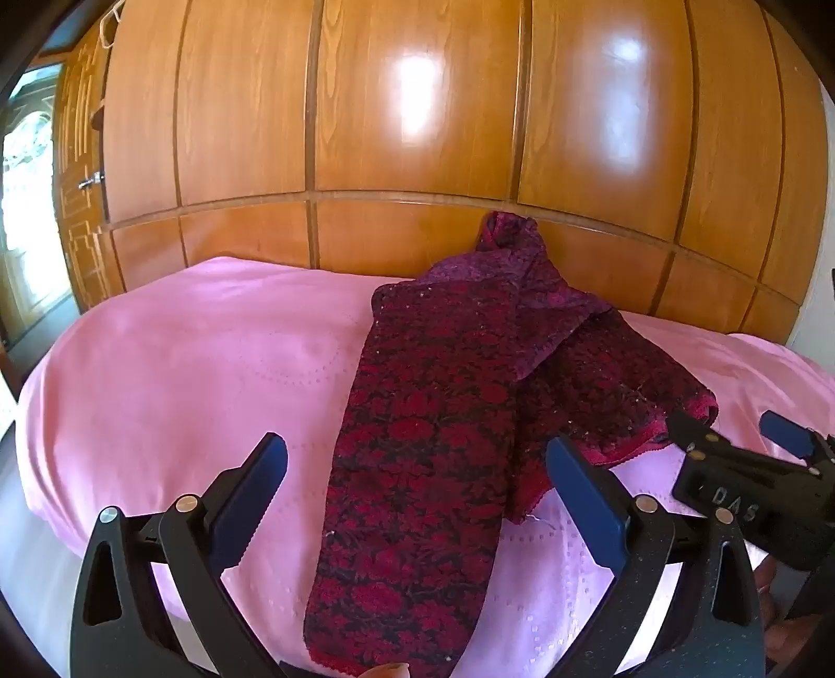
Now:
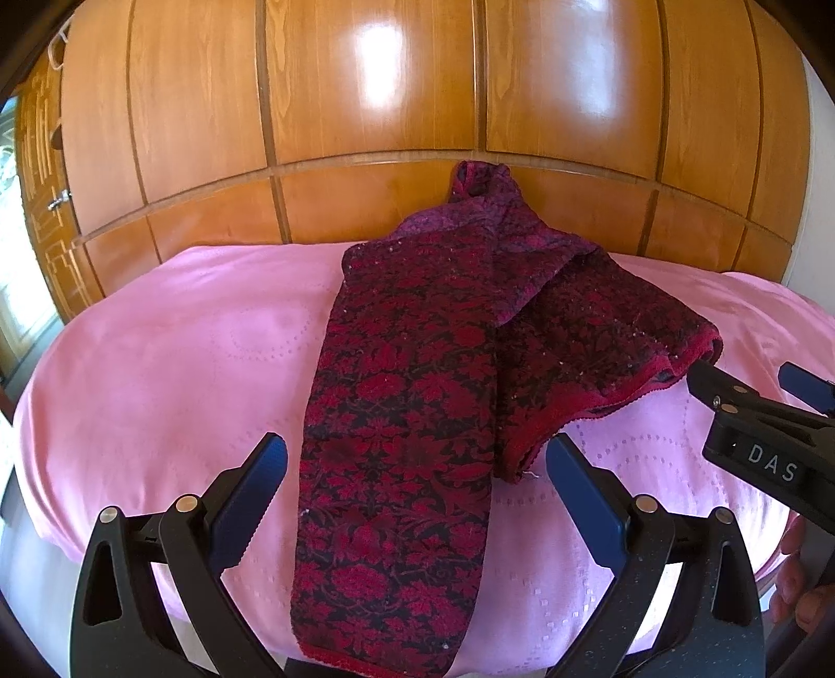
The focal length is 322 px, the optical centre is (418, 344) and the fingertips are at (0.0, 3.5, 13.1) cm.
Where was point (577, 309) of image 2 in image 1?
[589, 371]
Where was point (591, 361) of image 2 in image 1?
[596, 420]
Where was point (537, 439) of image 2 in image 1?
[543, 489]
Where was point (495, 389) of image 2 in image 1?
[512, 442]
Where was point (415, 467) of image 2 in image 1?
[437, 504]
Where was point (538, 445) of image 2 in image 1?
[542, 494]
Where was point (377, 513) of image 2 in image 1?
[399, 540]
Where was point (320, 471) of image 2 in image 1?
[348, 498]
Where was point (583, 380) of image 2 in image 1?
[587, 439]
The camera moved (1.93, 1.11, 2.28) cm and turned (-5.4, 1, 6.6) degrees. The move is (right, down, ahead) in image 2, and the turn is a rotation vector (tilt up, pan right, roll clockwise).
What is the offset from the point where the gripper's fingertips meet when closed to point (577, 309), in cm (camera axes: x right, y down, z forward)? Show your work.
Same point in image 1: (589, 371)
Lens distortion: too large to triangulate
Depth by eye ≈ 25.3 cm
Right of the camera ≈ 13.7 cm
Down from the camera ≈ -3.0 cm
Offset = (right, down, depth) - fingertips = (13.7, -3.0, 25.3) - (0.0, 3.5, 13.1) = (13.7, -6.5, 12.2) cm
Would the fingertips close on that exact spot? no
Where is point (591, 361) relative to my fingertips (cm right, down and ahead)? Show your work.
Same point in image 1: (596, 420)
Lens distortion: too large to triangulate
Depth by eye ≈ 20.8 cm
Right of the camera ≈ 12.4 cm
Down from the camera ≈ 1.2 cm
Offset = (right, down, depth) - fingertips = (12.4, 1.2, 20.8) - (0.0, 3.5, 13.1) = (12.4, -2.3, 7.7) cm
Would the fingertips close on that exact spot? no
